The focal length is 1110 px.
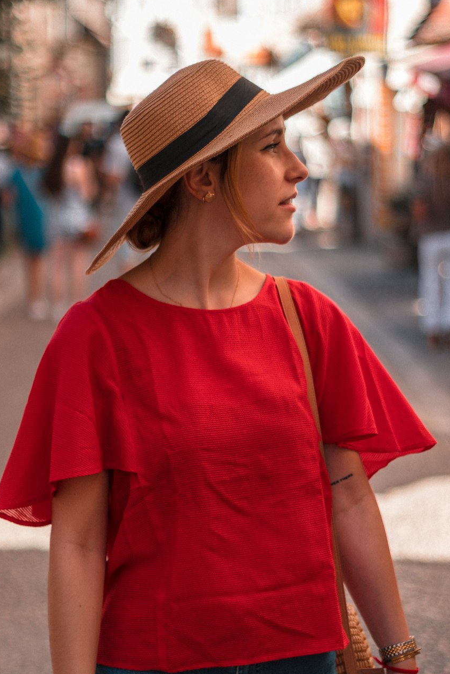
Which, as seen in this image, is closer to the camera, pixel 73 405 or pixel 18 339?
pixel 73 405

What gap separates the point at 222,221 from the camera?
78.3 inches

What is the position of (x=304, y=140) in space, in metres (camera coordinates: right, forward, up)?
(2.02, 28.39, 5.00)

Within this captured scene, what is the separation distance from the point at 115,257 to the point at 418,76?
15.9ft

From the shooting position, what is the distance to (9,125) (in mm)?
21394

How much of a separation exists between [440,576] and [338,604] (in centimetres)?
303

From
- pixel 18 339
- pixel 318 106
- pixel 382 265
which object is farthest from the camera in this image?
pixel 318 106

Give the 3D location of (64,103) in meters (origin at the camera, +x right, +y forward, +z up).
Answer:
(-7.87, 54.60, 11.43)

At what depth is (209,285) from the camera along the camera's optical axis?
1.99 m

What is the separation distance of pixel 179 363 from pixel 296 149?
2679 cm

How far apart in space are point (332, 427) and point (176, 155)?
565mm

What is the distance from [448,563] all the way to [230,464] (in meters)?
3.42

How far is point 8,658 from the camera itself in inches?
160

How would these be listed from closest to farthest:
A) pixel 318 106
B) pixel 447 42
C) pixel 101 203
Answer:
pixel 447 42, pixel 318 106, pixel 101 203

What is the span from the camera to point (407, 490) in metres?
6.08

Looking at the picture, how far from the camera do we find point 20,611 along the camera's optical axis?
4.50 m

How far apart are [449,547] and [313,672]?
11.3ft

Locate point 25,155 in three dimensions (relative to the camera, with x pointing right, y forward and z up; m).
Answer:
(-2.16, 12.06, 1.96)

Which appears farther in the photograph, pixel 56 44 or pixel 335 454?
pixel 56 44

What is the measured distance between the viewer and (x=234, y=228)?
198 centimetres

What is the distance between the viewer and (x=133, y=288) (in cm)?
194

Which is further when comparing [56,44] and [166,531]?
[56,44]

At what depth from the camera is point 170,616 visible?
69.7 inches
